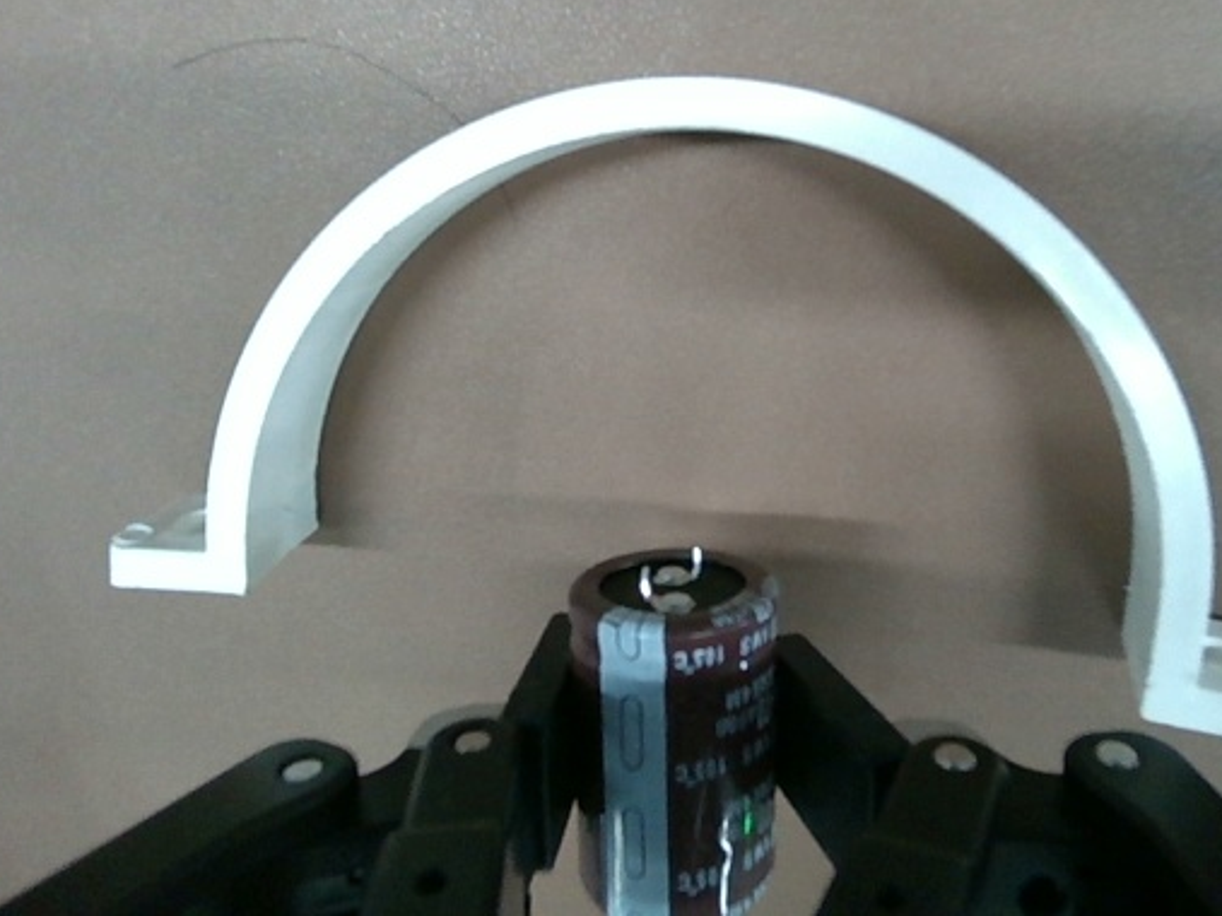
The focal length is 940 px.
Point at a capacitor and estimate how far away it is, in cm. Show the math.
Location: (678, 724)
Opposite edges: (586, 731), (774, 731)
Span in pixels = 774 - 586 = 188 px
True span ~ 2.7 cm
Distance from the camera = focal length * true span / span in pixels = 940 * 2.7 / 188 = 13.5 cm
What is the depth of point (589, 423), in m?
0.168
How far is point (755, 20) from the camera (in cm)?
14.9
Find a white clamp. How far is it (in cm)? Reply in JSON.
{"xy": [688, 104], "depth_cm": 13.3}
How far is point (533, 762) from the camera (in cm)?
12.2
